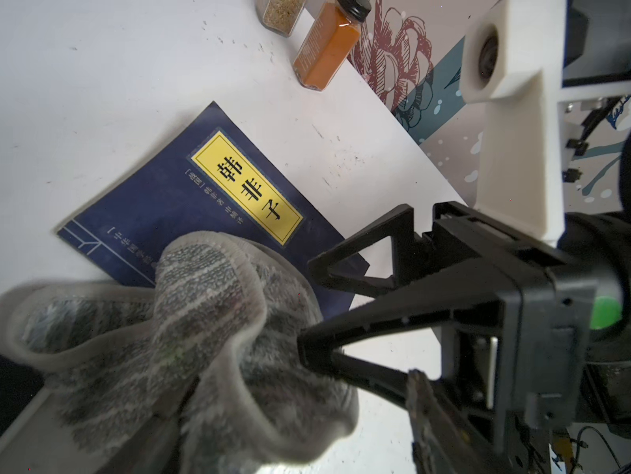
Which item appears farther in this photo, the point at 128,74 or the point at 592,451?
the point at 592,451

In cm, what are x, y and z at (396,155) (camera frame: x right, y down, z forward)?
(12.9, -12.4, 43.3)

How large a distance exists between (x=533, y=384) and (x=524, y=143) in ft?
0.263

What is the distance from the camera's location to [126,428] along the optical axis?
111 millimetres

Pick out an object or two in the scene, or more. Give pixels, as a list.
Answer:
- grey cloth (211, 320)

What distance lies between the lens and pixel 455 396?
109 mm

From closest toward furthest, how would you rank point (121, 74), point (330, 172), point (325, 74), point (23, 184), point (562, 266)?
point (562, 266) < point (23, 184) < point (121, 74) < point (330, 172) < point (325, 74)

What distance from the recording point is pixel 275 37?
37.4 centimetres

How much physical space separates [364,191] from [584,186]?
422mm

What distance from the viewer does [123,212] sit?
159 mm

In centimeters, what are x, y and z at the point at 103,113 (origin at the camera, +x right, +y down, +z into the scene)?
(-15.5, -8.4, 18.5)

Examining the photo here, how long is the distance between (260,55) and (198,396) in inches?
14.39

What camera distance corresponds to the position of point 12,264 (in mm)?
129

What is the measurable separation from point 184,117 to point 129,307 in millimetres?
158

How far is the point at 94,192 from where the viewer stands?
0.535ft

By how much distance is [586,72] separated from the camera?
97 mm

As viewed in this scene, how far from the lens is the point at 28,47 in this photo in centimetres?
17.1

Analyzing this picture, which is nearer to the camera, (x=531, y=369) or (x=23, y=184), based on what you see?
(x=531, y=369)
